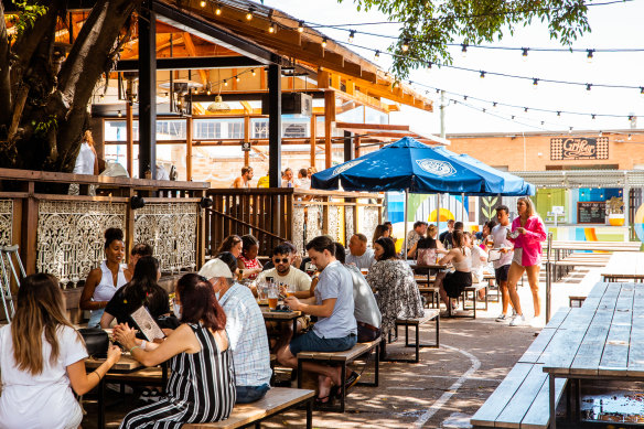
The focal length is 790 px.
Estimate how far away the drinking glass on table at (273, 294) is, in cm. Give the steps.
Endpoints: (273, 282), (273, 310)
Real size ≈ 25.1 cm
Size in pixels = 310 - 282 = 28 px
Depth = focal length * real size / size in pixels = 790 * 25.1 / 28 = 708.2 cm
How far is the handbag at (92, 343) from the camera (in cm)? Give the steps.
Endpoints: (81, 335), (108, 335)
Real size ≈ 17.2 cm
Size in pixels = 108 - 81 = 27 px
Depth = focal length * real size / size in pixels = 790 * 17.2 / 27 = 503.3 cm
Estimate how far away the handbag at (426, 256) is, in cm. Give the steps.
Endpoints: (416, 257), (437, 257)
Real size ≈ 32.1 cm
Size in pixels = 437 - 416 = 21 px
Depth = focal length * real size / size in pixels = 790 * 32.1 / 21 = 1207.6 cm
